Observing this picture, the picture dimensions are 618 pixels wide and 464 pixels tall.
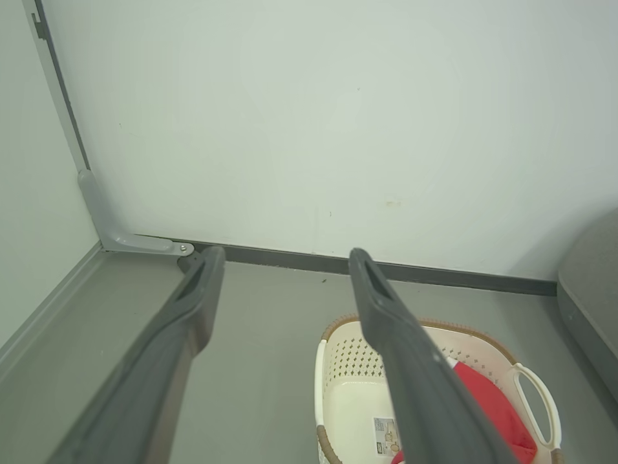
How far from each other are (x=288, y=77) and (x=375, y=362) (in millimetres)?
514

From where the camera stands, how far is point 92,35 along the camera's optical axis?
50.0 cm

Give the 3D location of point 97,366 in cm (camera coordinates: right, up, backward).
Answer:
(-38.1, -24.3, -51.5)

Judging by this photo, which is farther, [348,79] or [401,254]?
[401,254]

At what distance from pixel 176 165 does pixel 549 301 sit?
92.0cm

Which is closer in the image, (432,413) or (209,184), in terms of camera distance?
(432,413)

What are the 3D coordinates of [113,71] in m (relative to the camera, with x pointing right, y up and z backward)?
(-0.349, 0.289, -0.533)

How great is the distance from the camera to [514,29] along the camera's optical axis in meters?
0.48

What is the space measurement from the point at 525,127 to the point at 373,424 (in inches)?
22.46

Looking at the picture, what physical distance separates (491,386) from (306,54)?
591 millimetres

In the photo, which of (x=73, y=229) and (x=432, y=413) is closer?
(x=432, y=413)

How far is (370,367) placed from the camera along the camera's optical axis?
0.55m

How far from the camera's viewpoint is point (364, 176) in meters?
0.63

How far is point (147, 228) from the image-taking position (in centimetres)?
72.6

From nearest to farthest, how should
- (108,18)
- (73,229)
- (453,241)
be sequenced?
(108,18) → (73,229) → (453,241)

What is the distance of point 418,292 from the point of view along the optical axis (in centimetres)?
75.3

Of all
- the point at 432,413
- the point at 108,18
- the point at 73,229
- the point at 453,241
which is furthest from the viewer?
the point at 453,241

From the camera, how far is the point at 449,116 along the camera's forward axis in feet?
1.84

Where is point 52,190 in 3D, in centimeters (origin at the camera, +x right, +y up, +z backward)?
(-46.9, 7.7, -52.6)

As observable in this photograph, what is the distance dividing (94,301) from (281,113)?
1.818ft

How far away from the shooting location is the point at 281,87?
1.784 feet

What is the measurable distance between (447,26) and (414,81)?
8.6cm

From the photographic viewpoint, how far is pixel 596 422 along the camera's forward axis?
53.7 cm
